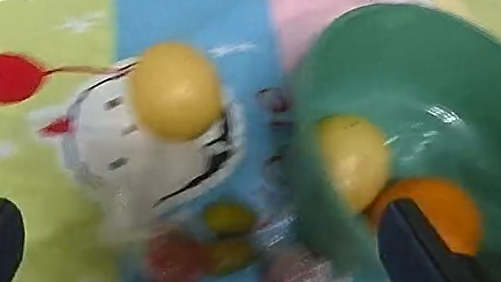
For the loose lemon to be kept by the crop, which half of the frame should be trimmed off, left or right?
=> right
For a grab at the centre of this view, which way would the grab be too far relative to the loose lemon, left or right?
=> right
